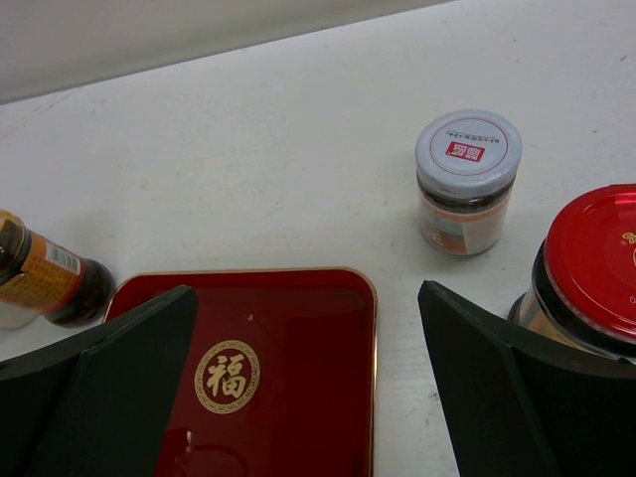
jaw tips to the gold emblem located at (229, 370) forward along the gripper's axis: 0.04 m.
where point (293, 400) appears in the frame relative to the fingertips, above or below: Below.
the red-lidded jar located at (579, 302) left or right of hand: Right.
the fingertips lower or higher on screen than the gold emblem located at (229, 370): Higher.
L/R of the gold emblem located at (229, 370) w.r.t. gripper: Left.
